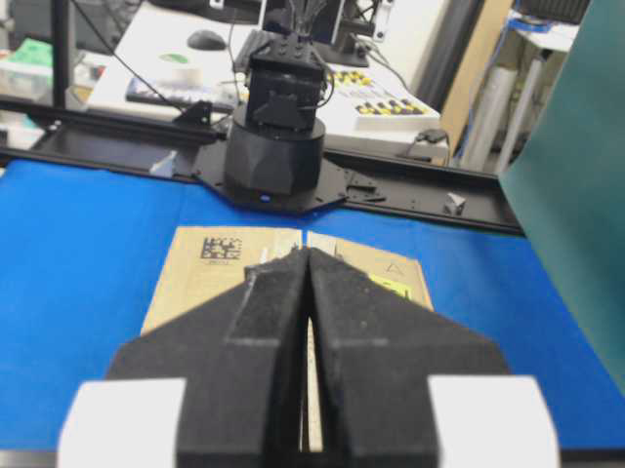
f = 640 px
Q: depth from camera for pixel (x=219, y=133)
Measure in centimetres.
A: 94.7
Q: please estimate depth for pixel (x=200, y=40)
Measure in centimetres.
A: 147.8
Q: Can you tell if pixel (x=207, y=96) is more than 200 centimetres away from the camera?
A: No.
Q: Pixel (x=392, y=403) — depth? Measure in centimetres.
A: 8.2
